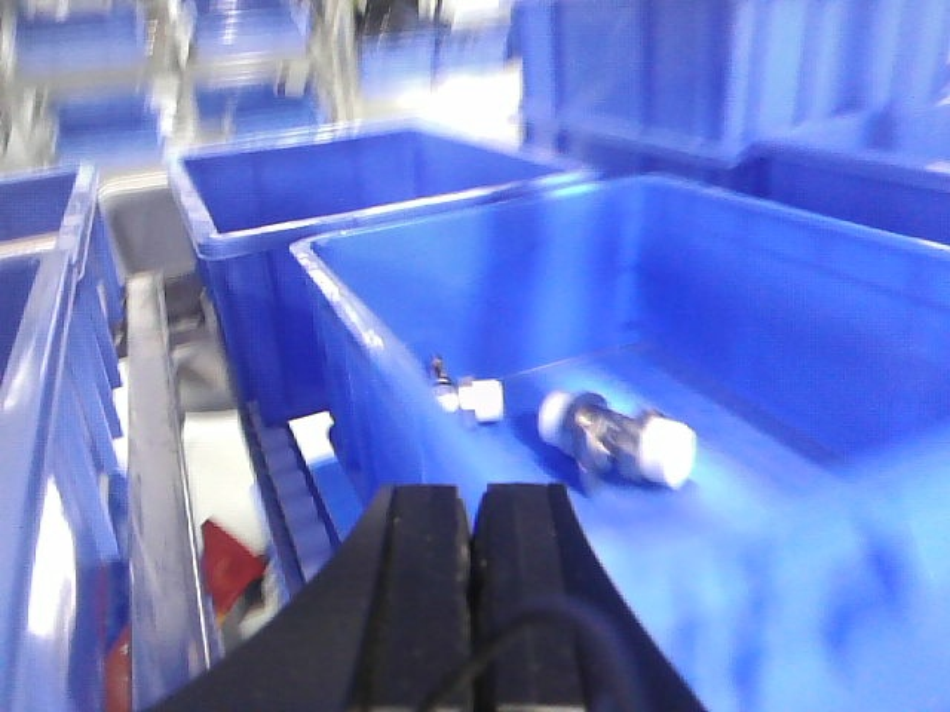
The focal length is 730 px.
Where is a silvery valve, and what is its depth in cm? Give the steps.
Position in the image: (618, 436)
Endpoints: (539, 418), (693, 462)
Size in pixels = sqrt((693 - 539)^2 + (462 - 418)^2) = 160 px
Physical size ≈ 10.6 cm
Distance from the camera = focal length * physical size / size in pixels = 730 * 10.6 / 160 = 48.4 cm
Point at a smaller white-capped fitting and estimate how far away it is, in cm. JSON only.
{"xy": [471, 398], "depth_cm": 56.0}
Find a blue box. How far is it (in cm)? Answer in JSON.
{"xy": [831, 310], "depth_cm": 47.5}
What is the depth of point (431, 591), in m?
0.089
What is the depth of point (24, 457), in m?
0.275
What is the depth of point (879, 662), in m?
0.273
